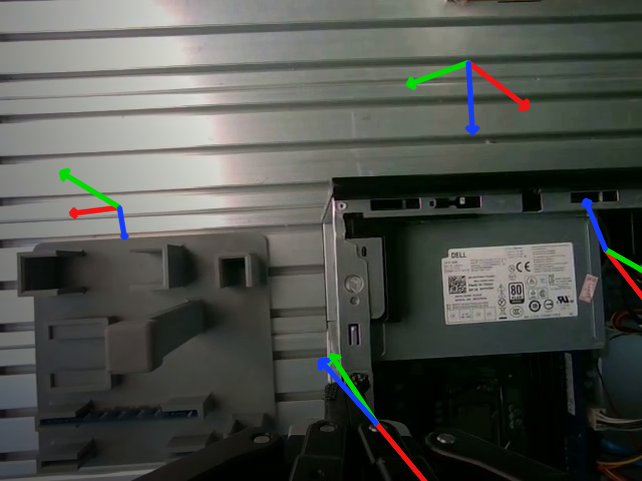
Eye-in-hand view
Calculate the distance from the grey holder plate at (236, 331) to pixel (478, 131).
30.3 centimetres
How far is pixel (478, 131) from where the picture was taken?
38.8 centimetres
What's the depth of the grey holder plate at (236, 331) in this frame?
37.1 centimetres
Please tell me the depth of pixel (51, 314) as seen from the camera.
36.6 centimetres
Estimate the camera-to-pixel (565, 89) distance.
39.2 centimetres
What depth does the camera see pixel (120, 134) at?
38.0 centimetres
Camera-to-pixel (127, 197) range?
37.8 centimetres
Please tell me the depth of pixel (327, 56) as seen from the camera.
38.7 centimetres
